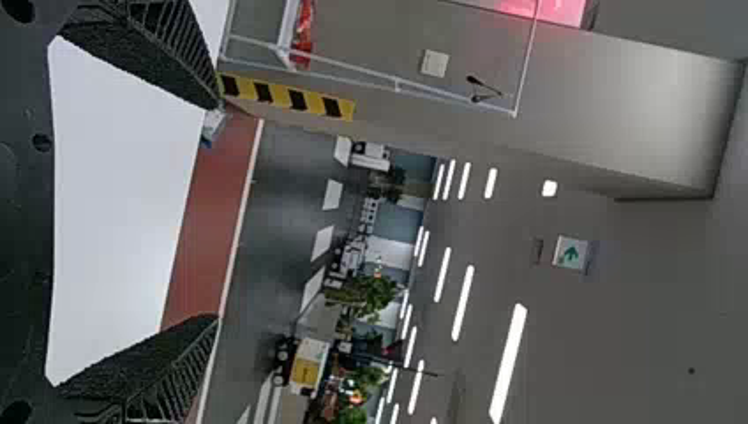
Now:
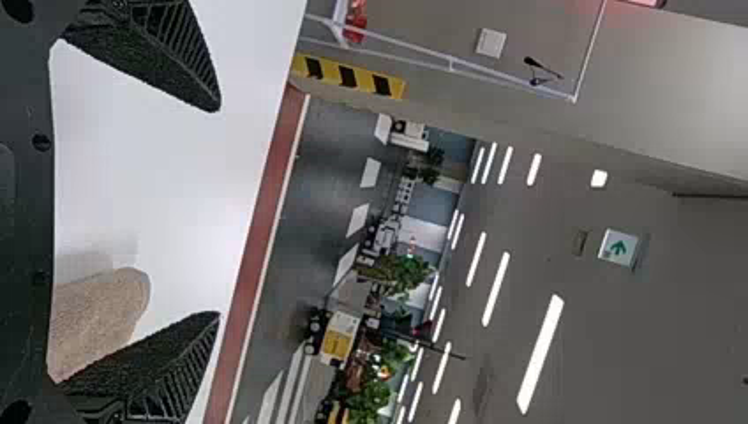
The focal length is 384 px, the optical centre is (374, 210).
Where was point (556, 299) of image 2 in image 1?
[519, 308]
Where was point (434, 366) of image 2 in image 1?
[409, 386]
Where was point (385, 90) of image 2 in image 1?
[335, 112]
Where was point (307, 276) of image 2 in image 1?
[272, 303]
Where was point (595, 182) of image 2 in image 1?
[546, 192]
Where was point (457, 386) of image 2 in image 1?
[432, 404]
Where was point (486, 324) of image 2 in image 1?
[455, 338]
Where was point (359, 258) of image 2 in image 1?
[326, 282]
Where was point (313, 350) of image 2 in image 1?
[282, 381]
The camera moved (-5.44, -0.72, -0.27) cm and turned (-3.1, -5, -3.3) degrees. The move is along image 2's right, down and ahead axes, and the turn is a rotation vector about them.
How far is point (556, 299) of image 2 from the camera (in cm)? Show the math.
Match in image 1: (519, 308)
Lens distortion: small
Corrected for the turn = (519, 308) rotated by (3.1, 5, 3.3) degrees = (551, 299)
Disparity in x = 551 - 556 = -5 px, too small to triangulate
Depth by eye: about 385.7 cm
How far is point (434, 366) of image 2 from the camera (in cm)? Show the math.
Match in image 1: (409, 386)
Lens distortion: small
Corrected for the turn = (409, 386) rotated by (3.1, 5, 3.3) degrees = (432, 366)
Disparity in x = 432 - 434 = -2 px, too small to triangulate
Depth by eye: about 922.7 cm
